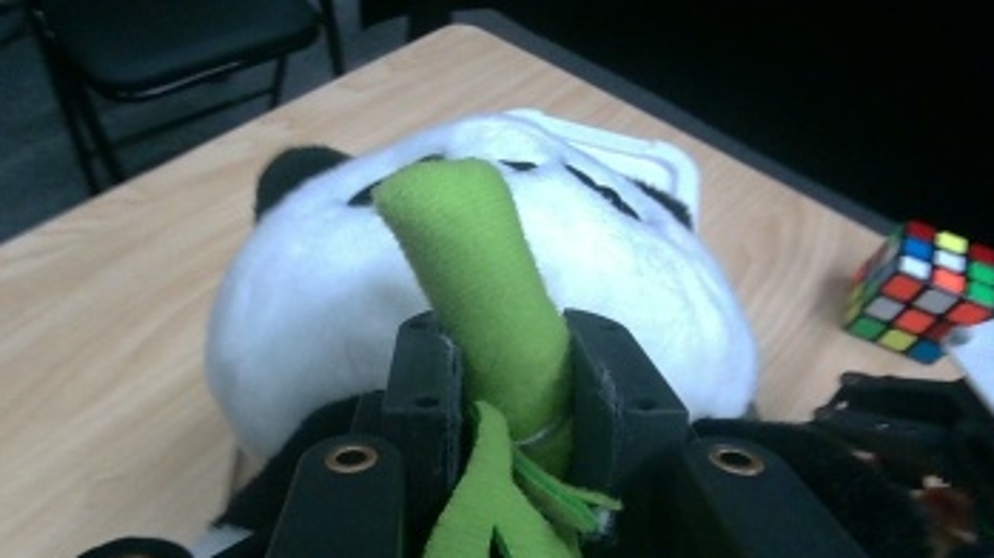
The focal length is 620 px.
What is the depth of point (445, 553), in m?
0.070
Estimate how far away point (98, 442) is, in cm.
31.7
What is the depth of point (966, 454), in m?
0.240
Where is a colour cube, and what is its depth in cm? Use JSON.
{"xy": [927, 283], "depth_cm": 35.0}
